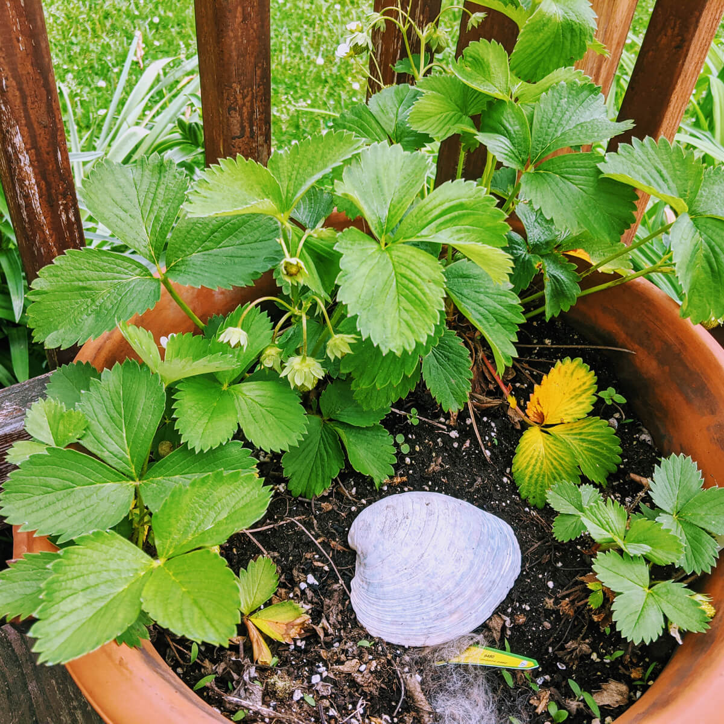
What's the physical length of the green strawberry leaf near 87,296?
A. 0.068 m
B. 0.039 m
A
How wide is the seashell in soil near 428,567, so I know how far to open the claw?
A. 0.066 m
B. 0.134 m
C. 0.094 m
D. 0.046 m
C
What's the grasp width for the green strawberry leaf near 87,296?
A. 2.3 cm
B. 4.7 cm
B
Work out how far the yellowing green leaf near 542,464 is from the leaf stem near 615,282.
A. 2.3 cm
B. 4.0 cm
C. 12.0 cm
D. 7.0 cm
C
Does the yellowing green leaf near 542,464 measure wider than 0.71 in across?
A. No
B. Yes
B
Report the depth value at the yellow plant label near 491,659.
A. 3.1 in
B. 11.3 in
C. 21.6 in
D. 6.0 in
C
